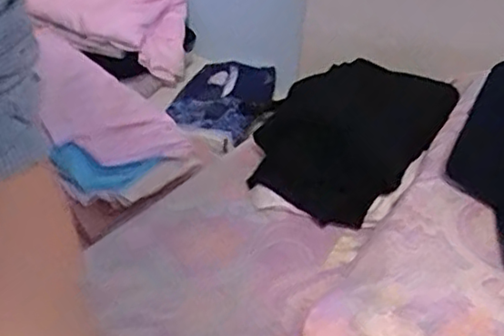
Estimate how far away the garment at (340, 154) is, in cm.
67.1
